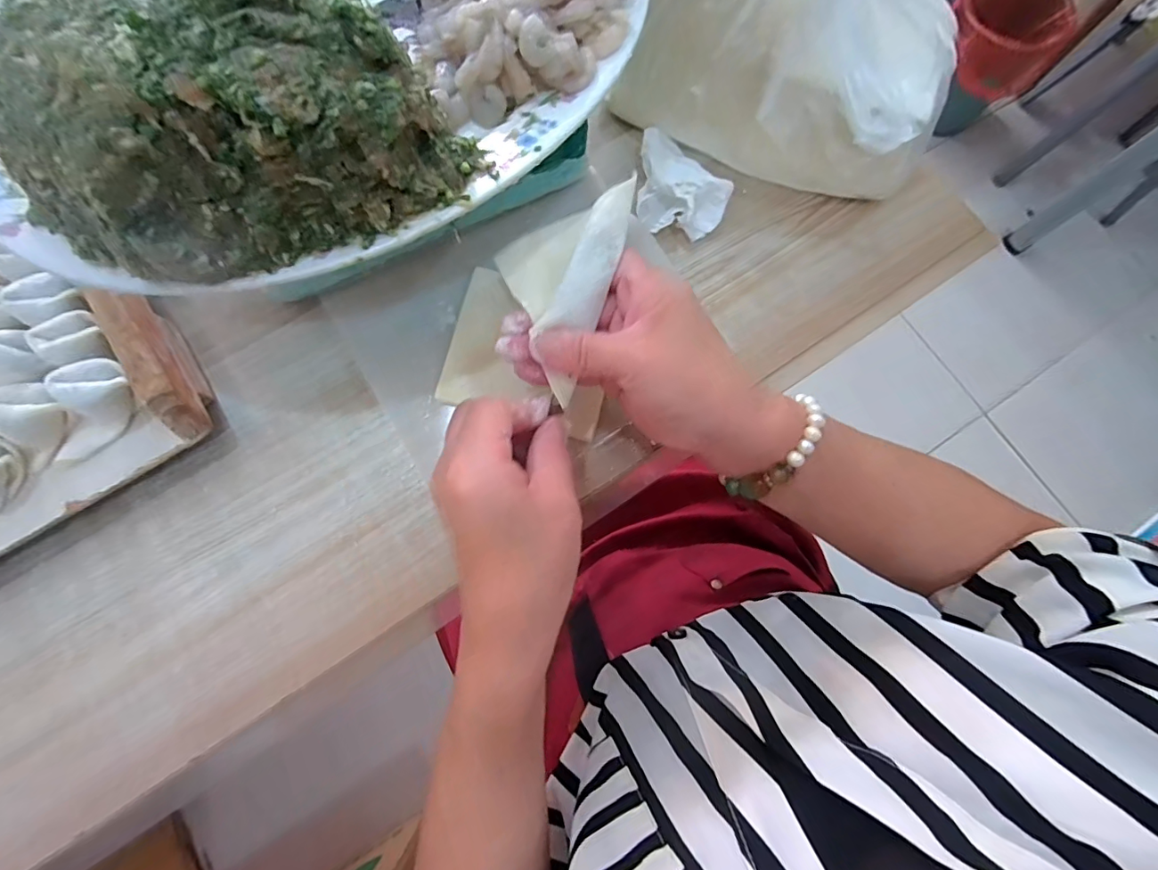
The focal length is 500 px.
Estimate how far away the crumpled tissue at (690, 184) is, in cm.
33.3
